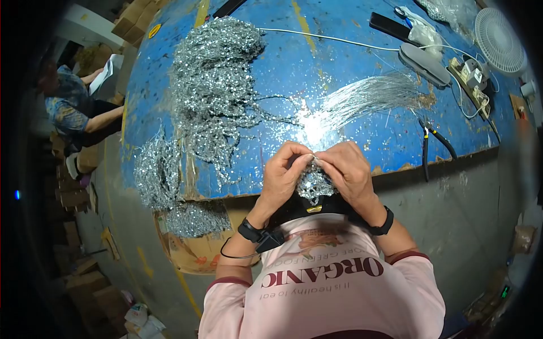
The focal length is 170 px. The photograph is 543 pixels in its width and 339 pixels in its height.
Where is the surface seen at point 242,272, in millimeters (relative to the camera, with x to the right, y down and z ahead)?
(-92, 238, 332)

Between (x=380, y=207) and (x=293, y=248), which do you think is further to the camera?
(x=293, y=248)

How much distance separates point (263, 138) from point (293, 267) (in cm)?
26.6

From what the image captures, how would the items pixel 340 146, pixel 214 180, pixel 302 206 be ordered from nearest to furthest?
pixel 340 146
pixel 214 180
pixel 302 206

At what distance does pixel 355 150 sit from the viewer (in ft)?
0.839

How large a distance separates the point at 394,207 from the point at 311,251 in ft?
3.162

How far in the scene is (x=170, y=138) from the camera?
428mm

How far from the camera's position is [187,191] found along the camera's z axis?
0.415 metres

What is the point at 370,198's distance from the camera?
26.4cm

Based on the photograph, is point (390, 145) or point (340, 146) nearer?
point (340, 146)

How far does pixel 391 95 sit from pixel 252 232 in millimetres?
411

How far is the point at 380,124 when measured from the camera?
329 mm

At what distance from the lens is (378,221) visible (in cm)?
27.8

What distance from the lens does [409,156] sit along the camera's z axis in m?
0.310

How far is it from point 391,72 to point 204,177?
0.535 m

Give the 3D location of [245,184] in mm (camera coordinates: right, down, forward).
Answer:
(-84, 41, 380)

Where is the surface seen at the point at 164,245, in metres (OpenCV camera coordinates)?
(-0.937, 0.621, 1.030)

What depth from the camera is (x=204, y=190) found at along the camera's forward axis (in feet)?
1.309

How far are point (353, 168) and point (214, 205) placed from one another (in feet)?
3.085

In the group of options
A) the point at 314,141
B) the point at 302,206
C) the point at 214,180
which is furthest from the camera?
the point at 302,206

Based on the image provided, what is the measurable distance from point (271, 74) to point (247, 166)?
227 mm

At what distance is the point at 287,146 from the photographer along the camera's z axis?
0.915 feet

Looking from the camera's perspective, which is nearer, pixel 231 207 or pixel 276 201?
pixel 276 201
